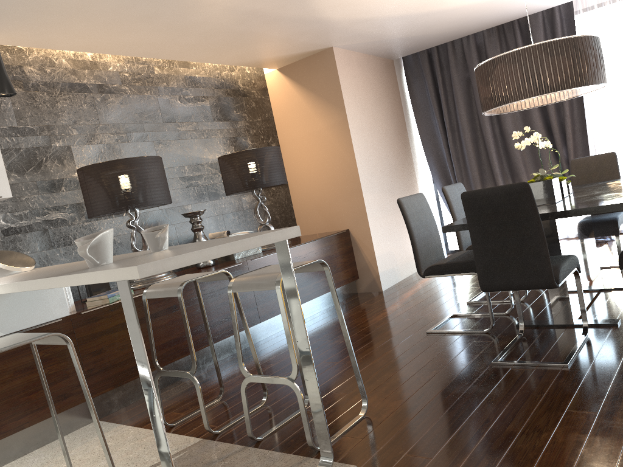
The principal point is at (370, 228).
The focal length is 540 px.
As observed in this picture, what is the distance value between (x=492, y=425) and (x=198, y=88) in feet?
13.6

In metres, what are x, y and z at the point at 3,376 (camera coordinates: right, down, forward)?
(-2.00, 0.81, 2.92)

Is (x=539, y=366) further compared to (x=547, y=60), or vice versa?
(x=547, y=60)

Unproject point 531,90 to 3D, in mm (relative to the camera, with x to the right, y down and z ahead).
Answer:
(965, -826, 3202)

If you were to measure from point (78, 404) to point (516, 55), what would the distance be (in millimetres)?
3363

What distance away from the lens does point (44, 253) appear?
3.82 meters

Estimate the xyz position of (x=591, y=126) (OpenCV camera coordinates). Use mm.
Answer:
(2453, -1131, 5930)

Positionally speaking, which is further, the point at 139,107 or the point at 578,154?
the point at 578,154

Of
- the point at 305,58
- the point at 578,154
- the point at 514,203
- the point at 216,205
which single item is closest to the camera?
the point at 514,203

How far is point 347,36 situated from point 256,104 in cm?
128

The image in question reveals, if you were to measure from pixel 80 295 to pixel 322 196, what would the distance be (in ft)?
8.27

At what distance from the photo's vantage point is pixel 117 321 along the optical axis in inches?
136

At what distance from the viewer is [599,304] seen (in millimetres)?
3616

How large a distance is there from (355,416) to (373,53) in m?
4.35

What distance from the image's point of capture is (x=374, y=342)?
12.5 ft

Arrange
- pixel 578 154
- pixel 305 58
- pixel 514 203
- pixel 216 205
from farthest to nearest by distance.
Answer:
1. pixel 578 154
2. pixel 305 58
3. pixel 216 205
4. pixel 514 203

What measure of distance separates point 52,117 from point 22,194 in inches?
25.0

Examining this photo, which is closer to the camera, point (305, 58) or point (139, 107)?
point (139, 107)

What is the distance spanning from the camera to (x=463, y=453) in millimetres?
2094

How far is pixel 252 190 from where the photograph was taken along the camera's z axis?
16.7 feet

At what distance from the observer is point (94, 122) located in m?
4.23

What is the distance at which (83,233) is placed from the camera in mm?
4056

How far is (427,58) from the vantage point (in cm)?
646
